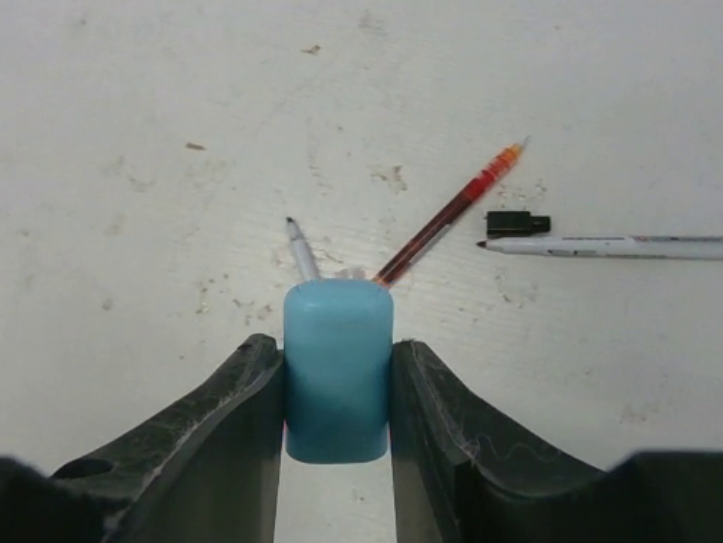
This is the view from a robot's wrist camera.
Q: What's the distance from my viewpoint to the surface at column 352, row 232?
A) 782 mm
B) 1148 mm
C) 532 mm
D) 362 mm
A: D)
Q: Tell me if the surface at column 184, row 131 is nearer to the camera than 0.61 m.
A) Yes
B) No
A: A)
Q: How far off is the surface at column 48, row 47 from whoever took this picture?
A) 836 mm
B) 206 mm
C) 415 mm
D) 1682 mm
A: C)
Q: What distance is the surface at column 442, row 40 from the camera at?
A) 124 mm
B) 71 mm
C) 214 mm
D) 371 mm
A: D)
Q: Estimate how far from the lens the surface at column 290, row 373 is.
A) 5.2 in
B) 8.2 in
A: A)
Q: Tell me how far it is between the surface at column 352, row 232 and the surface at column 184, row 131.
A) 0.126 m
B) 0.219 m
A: A)
